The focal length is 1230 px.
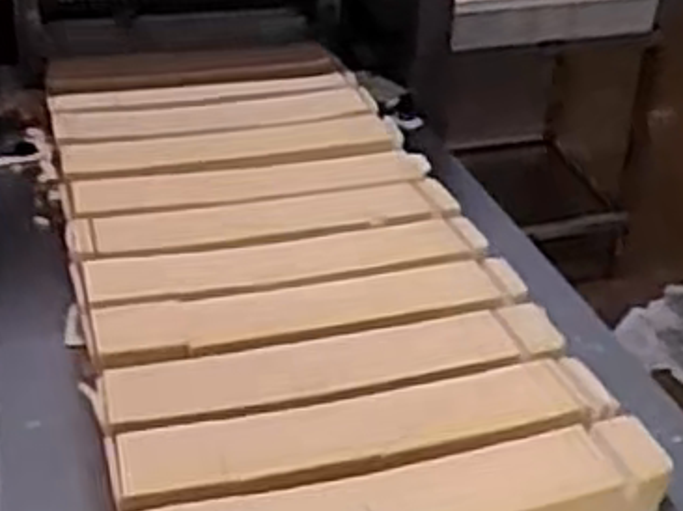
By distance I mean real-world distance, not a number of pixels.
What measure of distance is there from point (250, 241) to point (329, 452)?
337 mm

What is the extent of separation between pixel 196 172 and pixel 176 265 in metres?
0.23

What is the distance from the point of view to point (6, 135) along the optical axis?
5.099 ft

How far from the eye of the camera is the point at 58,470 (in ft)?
3.25

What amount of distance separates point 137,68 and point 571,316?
731 millimetres

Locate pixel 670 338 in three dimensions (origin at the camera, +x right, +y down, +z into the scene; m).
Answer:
(0.722, 0.185, 2.673)

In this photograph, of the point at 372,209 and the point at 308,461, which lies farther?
the point at 372,209

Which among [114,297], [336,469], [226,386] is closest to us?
[336,469]

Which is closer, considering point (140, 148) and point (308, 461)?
point (308, 461)

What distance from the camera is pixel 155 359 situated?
3.453 feet

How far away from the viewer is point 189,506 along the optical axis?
2.907 feet

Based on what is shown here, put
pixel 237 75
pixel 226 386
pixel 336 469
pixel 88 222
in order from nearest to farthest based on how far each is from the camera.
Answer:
1. pixel 336 469
2. pixel 226 386
3. pixel 88 222
4. pixel 237 75

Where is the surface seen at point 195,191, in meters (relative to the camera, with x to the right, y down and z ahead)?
(-0.154, -0.069, 1.336)

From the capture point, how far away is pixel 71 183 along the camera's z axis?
1361 mm

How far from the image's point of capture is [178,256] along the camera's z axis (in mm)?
1189

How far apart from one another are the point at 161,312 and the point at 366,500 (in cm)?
31.1

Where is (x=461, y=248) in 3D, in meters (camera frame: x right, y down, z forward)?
(0.119, -0.006, 1.226)

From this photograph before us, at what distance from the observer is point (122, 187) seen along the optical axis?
1352 millimetres

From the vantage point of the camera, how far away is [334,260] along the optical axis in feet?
3.94

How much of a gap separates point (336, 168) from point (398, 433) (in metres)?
0.48

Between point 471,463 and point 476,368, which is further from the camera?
point 476,368

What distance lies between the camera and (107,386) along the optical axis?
1017mm

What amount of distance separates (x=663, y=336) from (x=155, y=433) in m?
1.93
